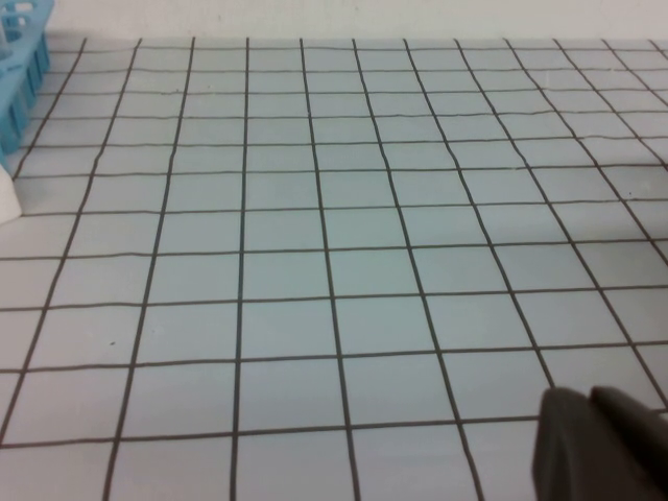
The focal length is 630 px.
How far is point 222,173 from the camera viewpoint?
1.389ft

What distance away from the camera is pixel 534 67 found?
0.575 m

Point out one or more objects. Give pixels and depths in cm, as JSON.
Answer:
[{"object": "rack", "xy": [21, 72], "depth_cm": 41.1}]

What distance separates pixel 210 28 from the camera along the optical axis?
1.911 feet

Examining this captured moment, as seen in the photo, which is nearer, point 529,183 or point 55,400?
point 55,400

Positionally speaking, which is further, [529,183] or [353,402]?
[529,183]

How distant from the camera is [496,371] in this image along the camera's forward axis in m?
0.311

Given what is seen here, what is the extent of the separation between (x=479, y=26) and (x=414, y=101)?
0.153 metres

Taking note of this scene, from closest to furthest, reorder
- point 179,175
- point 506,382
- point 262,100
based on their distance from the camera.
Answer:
point 506,382, point 179,175, point 262,100

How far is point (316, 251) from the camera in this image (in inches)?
14.57

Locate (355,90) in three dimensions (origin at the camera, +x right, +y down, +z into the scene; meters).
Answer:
(0.024, -0.140, 0.524)

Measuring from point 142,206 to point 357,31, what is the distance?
0.310m

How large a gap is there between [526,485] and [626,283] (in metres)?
0.155

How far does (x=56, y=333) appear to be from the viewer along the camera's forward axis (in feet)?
1.025

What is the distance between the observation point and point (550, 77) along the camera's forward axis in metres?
0.560

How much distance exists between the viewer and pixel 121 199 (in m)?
0.395

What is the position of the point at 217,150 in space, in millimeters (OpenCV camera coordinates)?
(-76, -76, 444)

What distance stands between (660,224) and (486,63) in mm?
240
